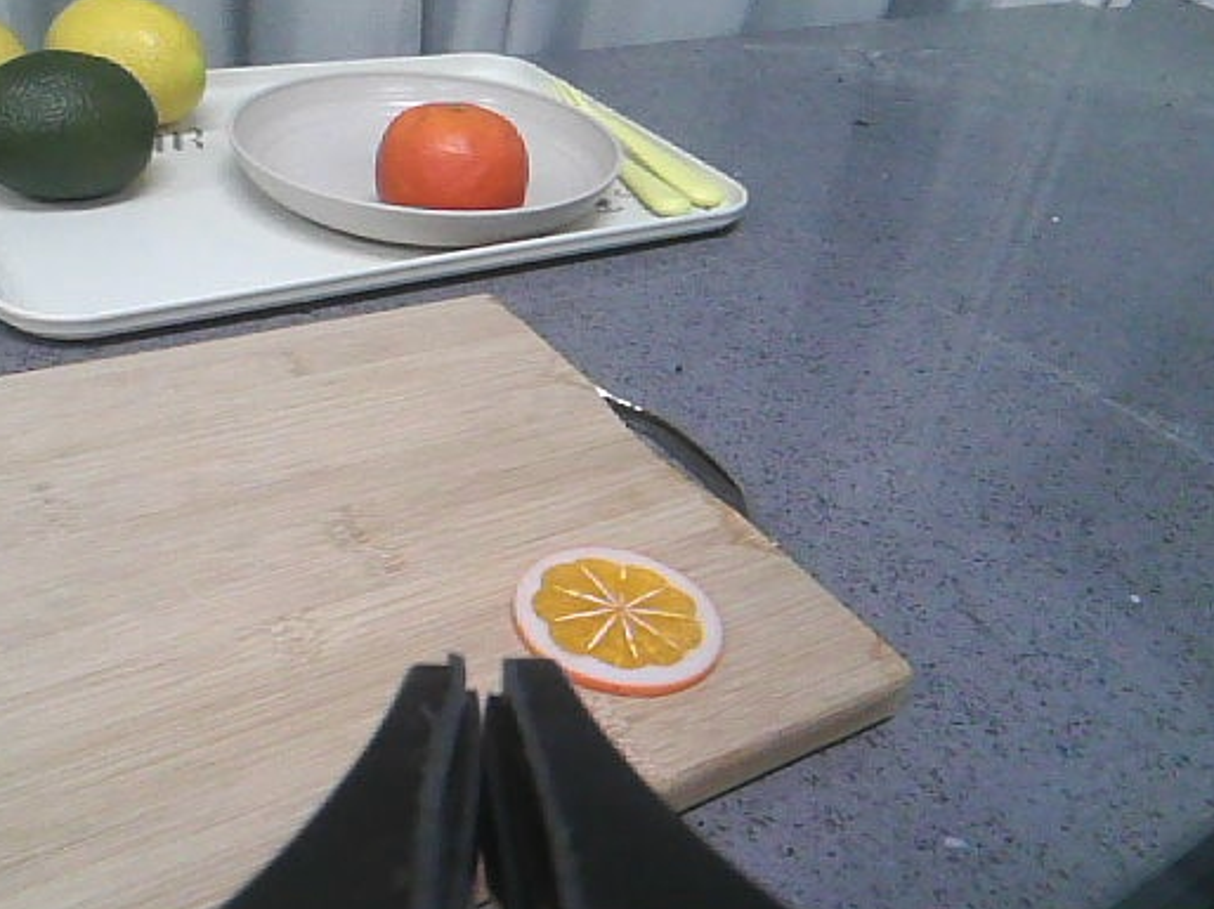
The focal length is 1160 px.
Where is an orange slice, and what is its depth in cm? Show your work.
Location: (624, 622)
Endpoints: (513, 600), (722, 642)
Apparent size = sqrt((722 - 513)**2 + (642 - 600)**2) = 213 px
True size ~ 5.8 cm
Depth = focal length * true size / apparent size = 1160 * 5.8 / 213 = 31.6 cm
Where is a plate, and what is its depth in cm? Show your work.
Location: (303, 138)
Endpoints: (231, 142), (612, 177)
Apparent size = sqrt((612 - 231)**2 + (177 - 142)**2) = 383 px
True size ~ 19.2 cm
Depth = focal length * true size / apparent size = 1160 * 19.2 / 383 = 58.2 cm
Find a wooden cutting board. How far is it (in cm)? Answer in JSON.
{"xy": [72, 626], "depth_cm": 30.3}
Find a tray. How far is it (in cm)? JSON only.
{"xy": [192, 249], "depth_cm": 51.9}
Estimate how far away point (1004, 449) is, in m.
0.448
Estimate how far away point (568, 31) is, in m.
0.856
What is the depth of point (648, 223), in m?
0.561
